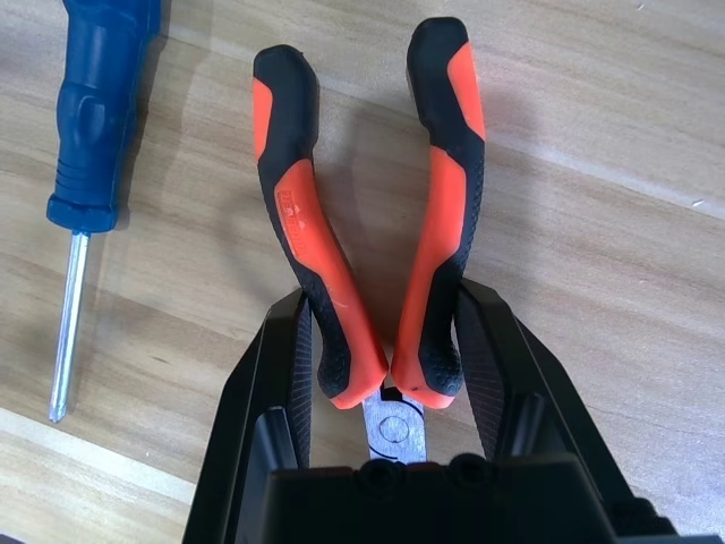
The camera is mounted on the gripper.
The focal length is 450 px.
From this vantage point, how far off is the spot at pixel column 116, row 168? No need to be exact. 134 mm.
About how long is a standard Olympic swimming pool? A standard Olympic swimming pool is 50 metres long.
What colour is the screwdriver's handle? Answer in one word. Blue
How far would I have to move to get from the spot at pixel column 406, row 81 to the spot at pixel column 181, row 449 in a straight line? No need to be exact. 142 mm.
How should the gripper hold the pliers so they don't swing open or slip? Squeeze both handles gently and evenly from the outside, and keep the grip steady while lifting.
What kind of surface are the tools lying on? They are lying on a light surface with a wood grain.
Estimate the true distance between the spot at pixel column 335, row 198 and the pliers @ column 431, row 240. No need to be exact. 34 mm.
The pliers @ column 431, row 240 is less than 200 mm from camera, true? Yes.
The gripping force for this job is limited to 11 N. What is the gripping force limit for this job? The gripping force limit is 11 N.
